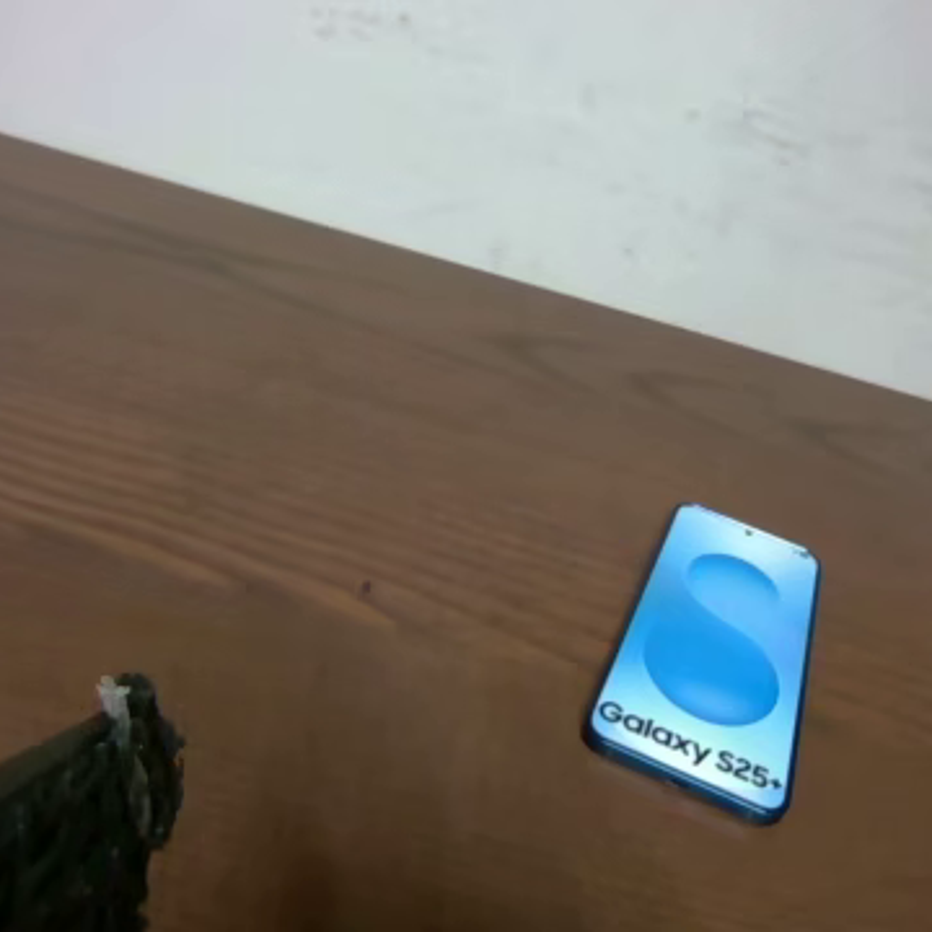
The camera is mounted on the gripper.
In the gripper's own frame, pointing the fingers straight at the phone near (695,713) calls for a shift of 4.1 cm to the right and 14.3 cm down.
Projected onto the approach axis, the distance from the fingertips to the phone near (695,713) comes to 16.5 cm.
